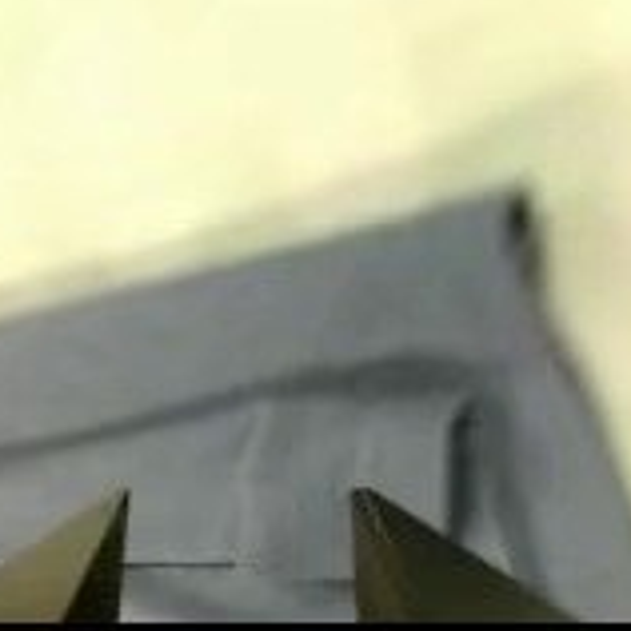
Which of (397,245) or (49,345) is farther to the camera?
(49,345)

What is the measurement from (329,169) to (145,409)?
0.400 feet

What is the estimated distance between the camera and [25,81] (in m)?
0.29

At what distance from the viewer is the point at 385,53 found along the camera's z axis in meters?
0.21

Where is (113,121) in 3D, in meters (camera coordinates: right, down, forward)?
(-0.059, -0.057, 0.267)

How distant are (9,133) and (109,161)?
50mm

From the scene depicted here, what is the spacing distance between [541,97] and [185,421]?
0.16m

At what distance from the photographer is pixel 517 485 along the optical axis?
224mm

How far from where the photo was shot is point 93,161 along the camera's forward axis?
27.9 centimetres

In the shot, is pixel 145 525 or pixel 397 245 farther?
pixel 145 525

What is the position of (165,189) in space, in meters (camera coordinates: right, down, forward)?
(-0.043, -0.037, 0.264)

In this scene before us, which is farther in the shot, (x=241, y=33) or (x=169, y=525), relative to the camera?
(x=169, y=525)

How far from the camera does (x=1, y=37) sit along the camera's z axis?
290mm

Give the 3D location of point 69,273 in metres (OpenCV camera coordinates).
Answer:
(-0.084, -0.014, 0.307)

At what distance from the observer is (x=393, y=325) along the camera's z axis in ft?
0.76

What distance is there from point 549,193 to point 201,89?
98 mm

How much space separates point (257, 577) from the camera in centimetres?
29.9

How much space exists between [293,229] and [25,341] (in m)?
0.15

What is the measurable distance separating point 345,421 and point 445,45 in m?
0.10

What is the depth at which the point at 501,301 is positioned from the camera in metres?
0.21

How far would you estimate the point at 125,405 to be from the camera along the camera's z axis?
0.31m
